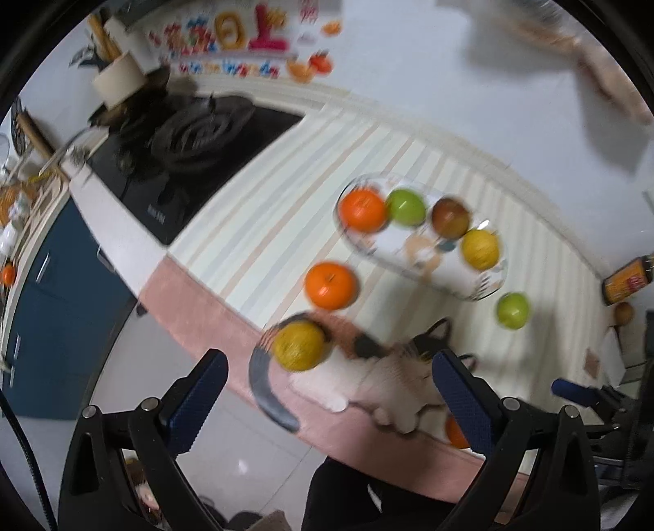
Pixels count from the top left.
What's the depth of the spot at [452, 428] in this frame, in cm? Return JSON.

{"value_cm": 24.4}

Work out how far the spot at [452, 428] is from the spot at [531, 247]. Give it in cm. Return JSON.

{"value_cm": 35.9}

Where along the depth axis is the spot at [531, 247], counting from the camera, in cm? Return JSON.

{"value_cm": 36.2}

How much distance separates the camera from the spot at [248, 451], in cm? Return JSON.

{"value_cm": 87.2}

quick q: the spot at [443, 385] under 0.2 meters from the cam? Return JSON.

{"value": true}

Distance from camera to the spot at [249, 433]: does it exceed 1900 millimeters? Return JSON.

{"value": false}

